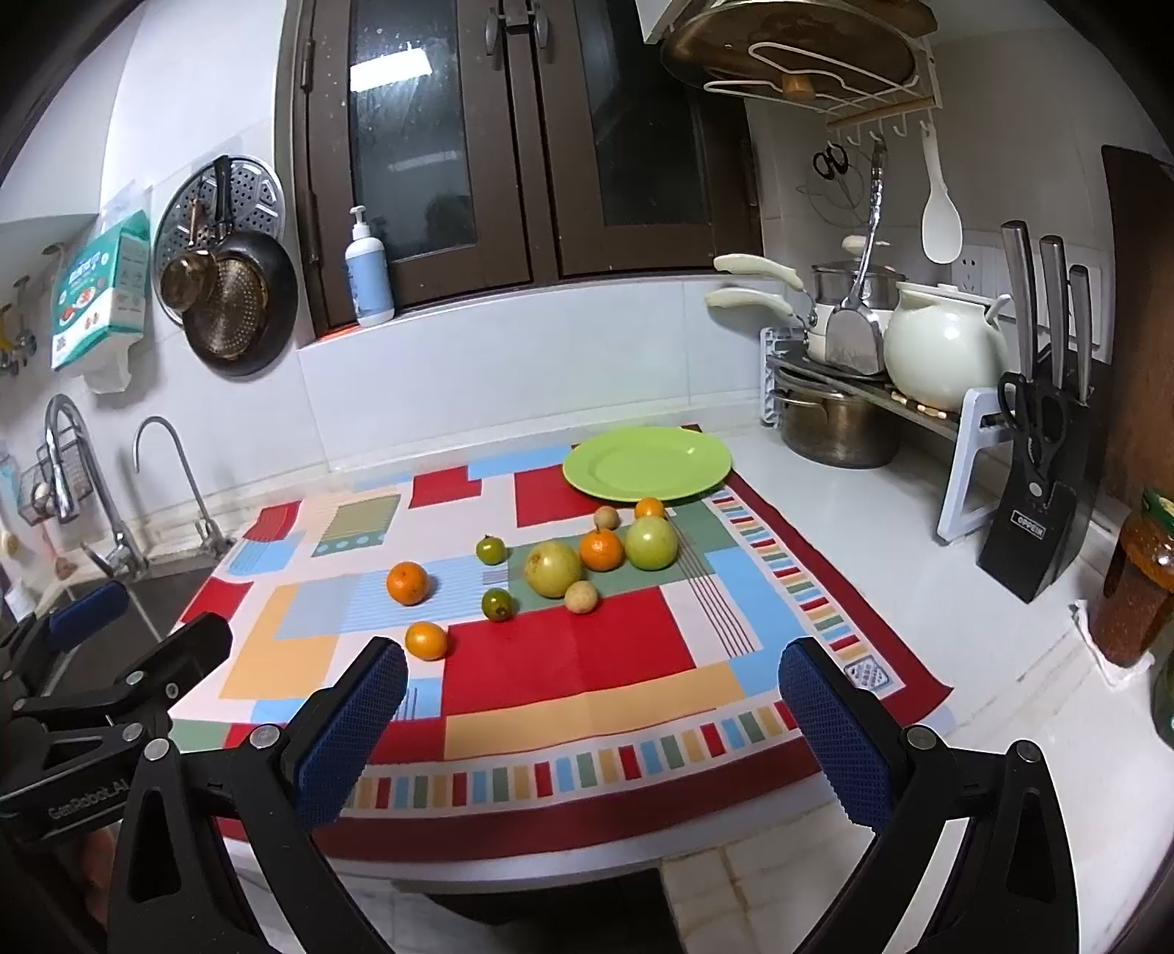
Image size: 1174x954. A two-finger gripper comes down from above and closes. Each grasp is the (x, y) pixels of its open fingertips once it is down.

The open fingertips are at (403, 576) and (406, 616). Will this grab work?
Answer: Yes

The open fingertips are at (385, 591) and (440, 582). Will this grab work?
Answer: Yes

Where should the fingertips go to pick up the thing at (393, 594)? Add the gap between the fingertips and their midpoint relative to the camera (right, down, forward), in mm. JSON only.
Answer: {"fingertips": [[381, 597], [442, 586]], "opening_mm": 65, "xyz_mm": [-176, 85, 406]}

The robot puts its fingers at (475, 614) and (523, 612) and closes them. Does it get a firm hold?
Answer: Yes

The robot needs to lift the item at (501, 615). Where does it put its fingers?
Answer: [[472, 613], [526, 612]]

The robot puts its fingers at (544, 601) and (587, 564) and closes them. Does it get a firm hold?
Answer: Yes

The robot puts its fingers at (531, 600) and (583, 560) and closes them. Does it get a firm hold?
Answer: Yes

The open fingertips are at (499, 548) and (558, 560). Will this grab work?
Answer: No

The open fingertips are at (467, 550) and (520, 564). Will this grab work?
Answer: Yes

